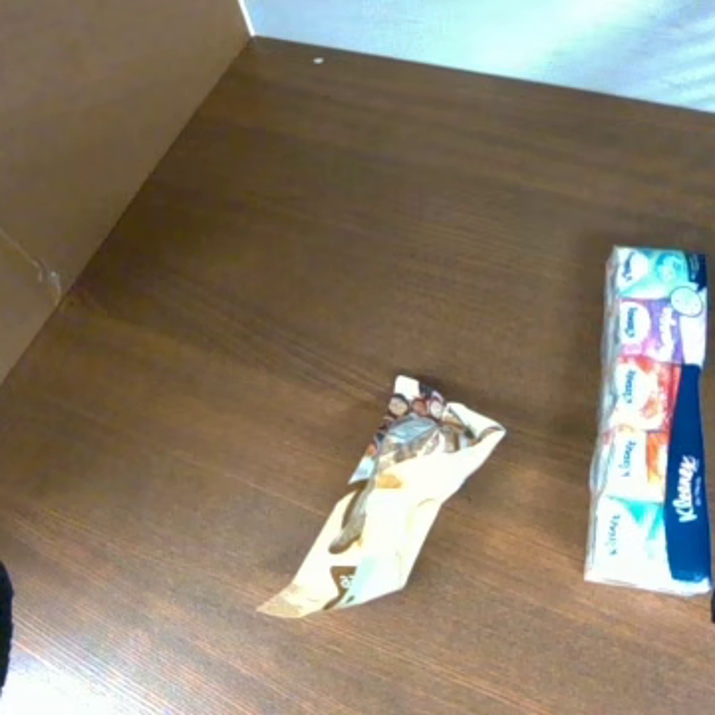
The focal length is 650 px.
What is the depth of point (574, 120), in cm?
68.2
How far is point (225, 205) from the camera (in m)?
0.695
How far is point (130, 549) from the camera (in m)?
0.533
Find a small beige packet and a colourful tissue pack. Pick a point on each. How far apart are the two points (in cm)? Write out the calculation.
Small beige packet: at (435, 439), depth ≈ 48.0 cm
Colourful tissue pack: at (652, 529), depth ≈ 42.9 cm
Gap across the image ≈ 15.1 cm
Depth gap = 48.0 − 42.9 = 5.1 cm
Straight-line distance = √(gap across the image² + depth gap²) = √(15.1² + 5.1²) = 15.9 cm
